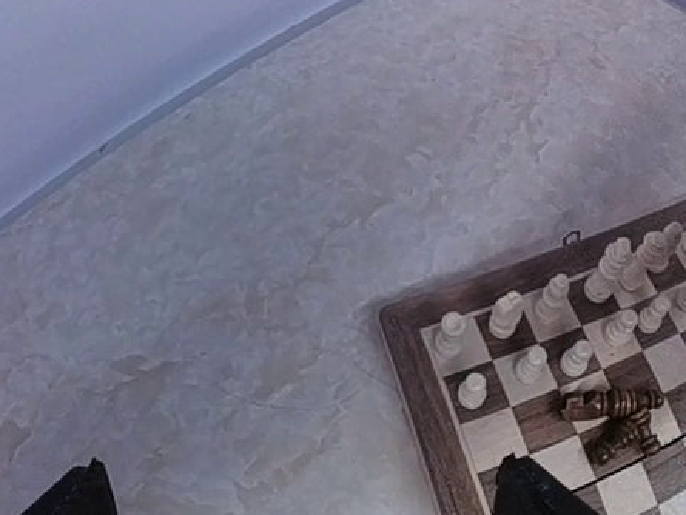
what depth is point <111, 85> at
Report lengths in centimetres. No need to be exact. I'd say 47 cm.
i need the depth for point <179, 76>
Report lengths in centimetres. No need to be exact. About 51 cm.
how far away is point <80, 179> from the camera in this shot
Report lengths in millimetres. Approximately 452 mm.
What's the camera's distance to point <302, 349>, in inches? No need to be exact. Maybe 14 in.
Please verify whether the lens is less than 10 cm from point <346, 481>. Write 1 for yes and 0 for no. 0
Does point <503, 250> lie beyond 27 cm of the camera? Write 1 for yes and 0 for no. 1
